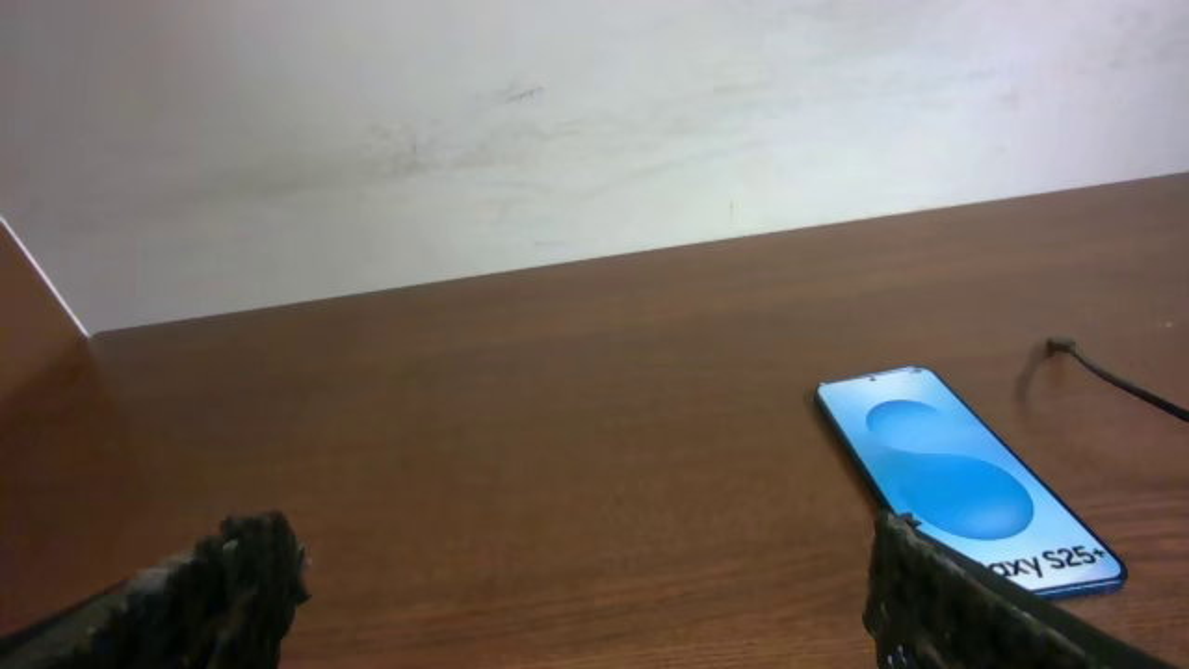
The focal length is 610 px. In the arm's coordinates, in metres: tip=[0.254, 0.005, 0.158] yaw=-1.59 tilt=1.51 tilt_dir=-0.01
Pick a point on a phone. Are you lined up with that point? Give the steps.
Phone: pixel (948, 474)
Where the gripper would land if it went straight down: below the image
Gap right in the image ≈ 0.156 m
Gap up in the image ≈ 0.164 m
Image right, in the arm's axes = (cos(yaw), sin(yaw)) = (cos(-1.59), sin(-1.59)) = (-0.019, -1.000)
Image up, in the arm's axes = (-sin(yaw), cos(yaw)) = (1.000, -0.019)
Move = gap right · image right + gap up · image up = 0.156 · (-0.019, -1.000) + 0.164 · (1.000, -0.019) = (0.161, -0.159) m
Target = tip + move = (0.254, 0.005) + (0.161, -0.159) = (0.415, -0.154) m
Length of the move = √(0.161² + (-0.159)²) = 0.226 m
Lined up (within 0.02 m)? 0.226 ≥ 0.02, so no
